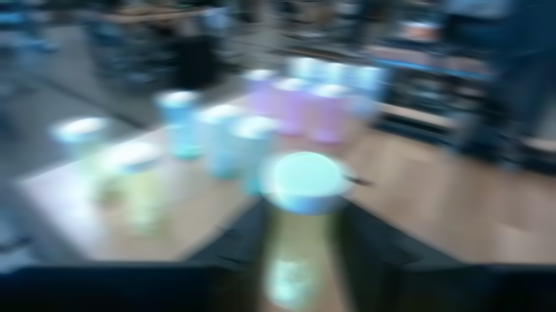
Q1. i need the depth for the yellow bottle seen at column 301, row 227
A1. Approx. 0.093 m

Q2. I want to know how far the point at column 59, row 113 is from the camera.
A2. Approx. 2.590 m

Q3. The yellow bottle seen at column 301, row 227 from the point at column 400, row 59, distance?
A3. Approx. 1.636 m

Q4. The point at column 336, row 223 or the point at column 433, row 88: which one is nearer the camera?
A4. The point at column 336, row 223

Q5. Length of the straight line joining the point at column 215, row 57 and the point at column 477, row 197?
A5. Approx. 3.340 m

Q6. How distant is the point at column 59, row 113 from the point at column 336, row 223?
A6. Approx. 3.273 m

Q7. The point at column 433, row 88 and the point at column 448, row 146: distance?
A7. Approx. 2.005 m

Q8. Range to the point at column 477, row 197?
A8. Approx. 0.461 m

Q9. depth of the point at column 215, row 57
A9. Approx. 3.348 m

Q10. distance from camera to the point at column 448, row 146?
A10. Approx. 0.584 m

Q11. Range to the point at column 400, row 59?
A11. Approx. 1.495 m

